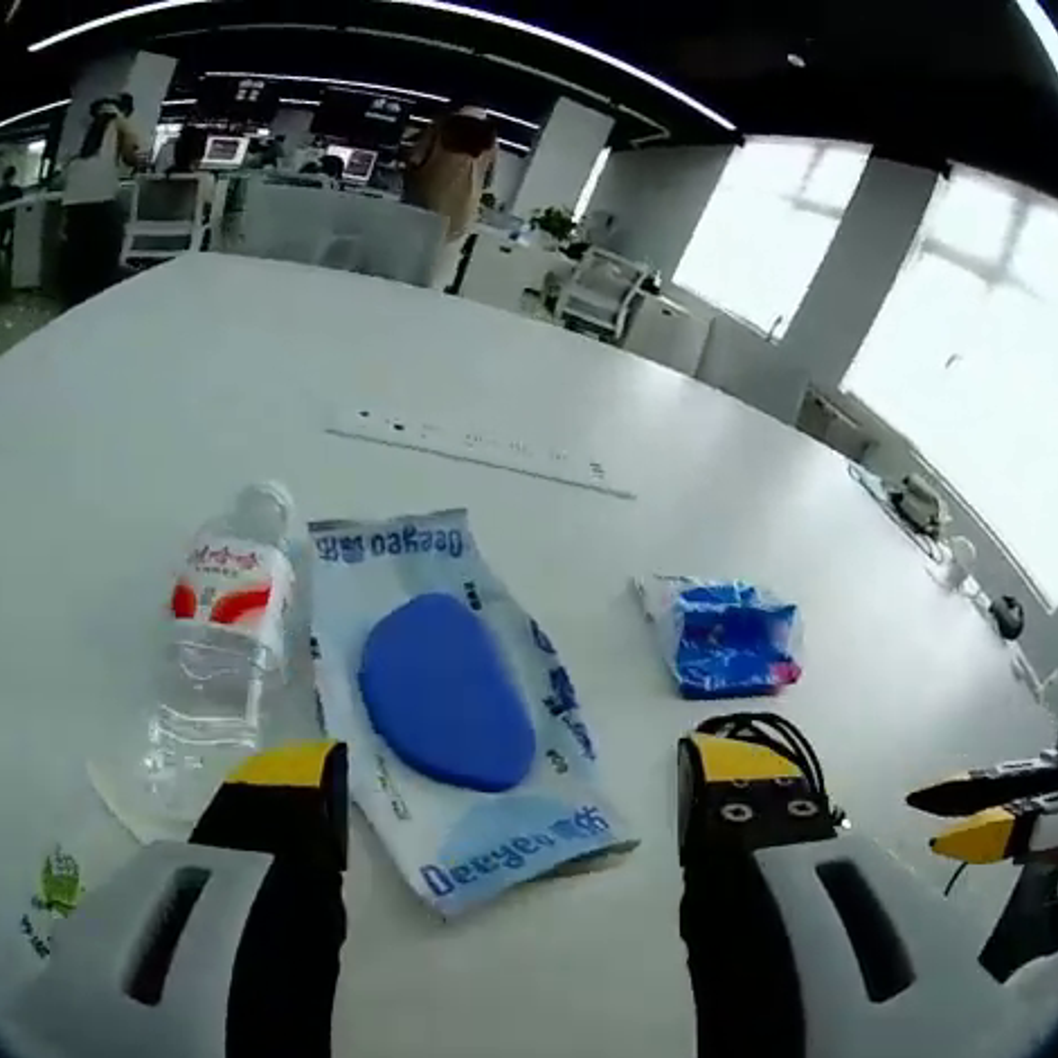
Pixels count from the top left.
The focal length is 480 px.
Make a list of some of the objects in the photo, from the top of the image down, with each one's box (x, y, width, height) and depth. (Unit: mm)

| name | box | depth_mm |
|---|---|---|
| computer monitor | [342, 149, 36, 36] | 2257 |
| green potted plant | [529, 207, 47, 41] | 2948 |
| white office chair | [554, 248, 94, 94] | 2906 |
| white office chair | [696, 313, 112, 112] | 1282 |
| white power strip | [326, 407, 309, 93] | 390 |
| clear plastic water bottle | [144, 482, 151, 335] | 162 |
| white blue wipes package | [311, 509, 326, 407] | 194 |
| blue snack packet | [635, 576, 166, 124] | 312 |

